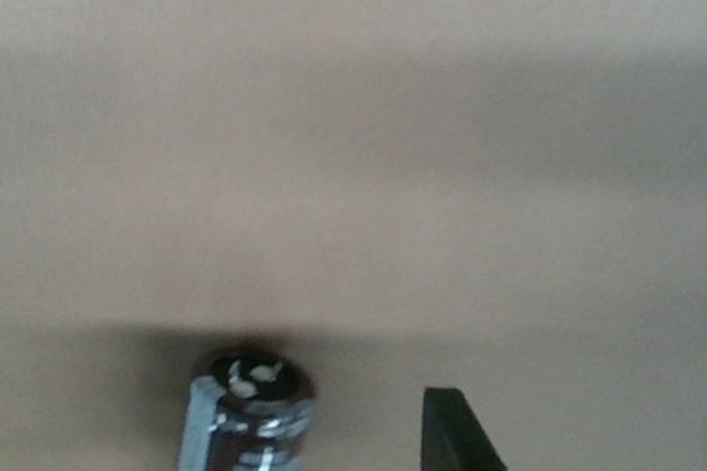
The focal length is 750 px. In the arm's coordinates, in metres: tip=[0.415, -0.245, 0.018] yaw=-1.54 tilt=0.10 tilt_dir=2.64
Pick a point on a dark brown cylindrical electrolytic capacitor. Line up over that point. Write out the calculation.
Dark brown cylindrical electrolytic capacitor: at (253, 401)
Going straight down, the gripper lands at: (203, 422)
Offset right in the picture ≈ 0.011 m
Offset up in the picture ≈ 0.004 m
Picture right, in the arm's axes = (cos(yaw), sin(yaw)) = (cos(-1.54), sin(-1.54)) = (0.031, -1.000)
Picture up, in the arm's axes = (-sin(yaw), cos(yaw)) = (1.000, 0.031)
Move = offset right * picture right + offset up * picture up = 0.011 * (0.031, -1.000) + 0.004 * (1.000, 0.031) = (0.004, -0.011) m
Target = tip + move = (0.415, -0.245) + (0.004, -0.011) = (0.419, -0.256) m
Distance to move = sqrt(0.004^2 + (-0.011)^2) = 0.012 m
Lined up already (within 0.02 m)? 0.012 < 0.02, so yes
